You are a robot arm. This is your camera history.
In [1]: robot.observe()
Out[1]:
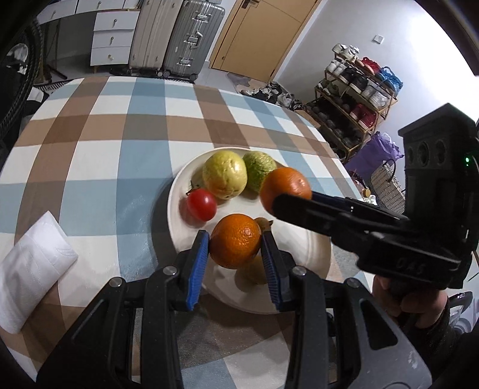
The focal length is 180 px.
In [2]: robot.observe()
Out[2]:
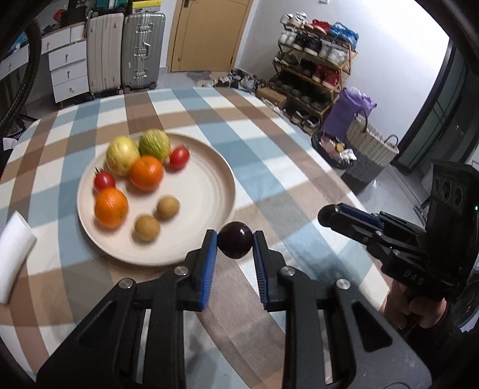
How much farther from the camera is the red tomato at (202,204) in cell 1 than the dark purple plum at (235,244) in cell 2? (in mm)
45
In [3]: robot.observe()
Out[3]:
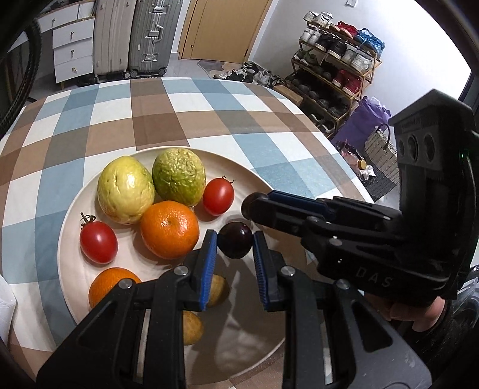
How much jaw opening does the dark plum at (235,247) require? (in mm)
24
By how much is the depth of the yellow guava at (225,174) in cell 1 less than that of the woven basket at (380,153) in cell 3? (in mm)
561
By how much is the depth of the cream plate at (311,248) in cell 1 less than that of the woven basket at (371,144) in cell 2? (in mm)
564
